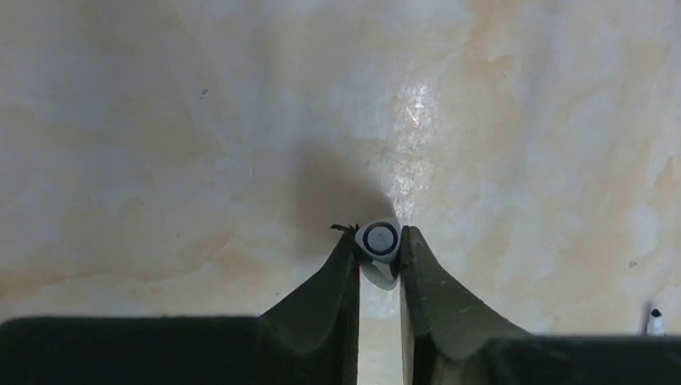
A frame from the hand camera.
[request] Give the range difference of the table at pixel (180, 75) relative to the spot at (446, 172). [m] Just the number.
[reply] -0.028
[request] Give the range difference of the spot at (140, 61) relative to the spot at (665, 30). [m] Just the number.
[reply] -0.032
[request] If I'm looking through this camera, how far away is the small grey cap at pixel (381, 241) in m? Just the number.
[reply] 0.143
